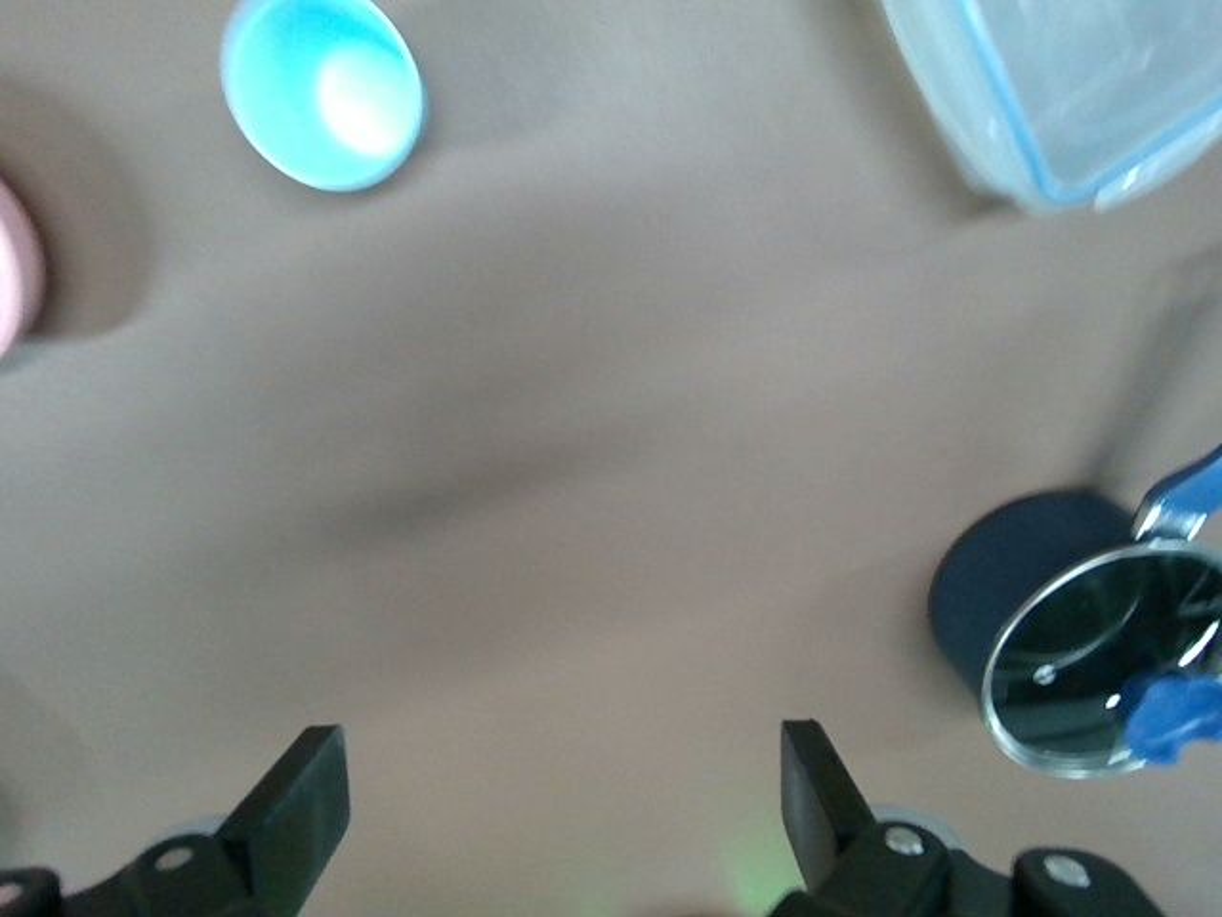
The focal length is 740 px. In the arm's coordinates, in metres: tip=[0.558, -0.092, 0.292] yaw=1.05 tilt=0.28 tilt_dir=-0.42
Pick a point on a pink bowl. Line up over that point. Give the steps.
Pink bowl: pixel (23, 268)
Going straight down, the gripper lands at: (576, 369)
Gap right in the picture ~ -0.271 m
Gap up in the picture ~ 0.070 m
Picture right, in the arm's axes = (cos(yaw), sin(yaw)) = (cos(1.05), sin(1.05)) = (0.498, 0.867)
Picture up, in the arm's axes = (-sin(yaw), cos(yaw)) = (-0.867, 0.498)
Move = gap right * picture right + gap up * picture up = -0.271 * (0.498, 0.867) + 0.070 * (-0.867, 0.498) = (-0.196, -0.200) m
Target = tip + move = (0.558, -0.092) + (-0.196, -0.200) = (0.362, -0.292) m
Distance to move = sqrt((-0.196)**2 + (-0.200)**2) = 0.280 m
Lined up to begin with (within 0.02 m)? 0.280 >= 0.02, so no
